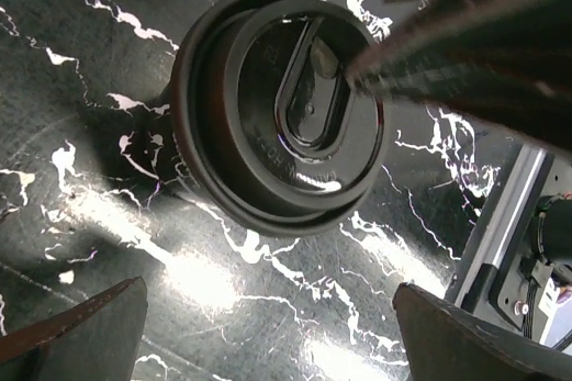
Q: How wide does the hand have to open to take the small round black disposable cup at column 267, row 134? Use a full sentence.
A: In reality, the small round black disposable cup at column 267, row 134 is 8 centimeters wide.
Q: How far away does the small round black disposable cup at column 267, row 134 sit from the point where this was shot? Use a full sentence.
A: The camera's distance to the small round black disposable cup at column 267, row 134 comes out to 14 centimeters.
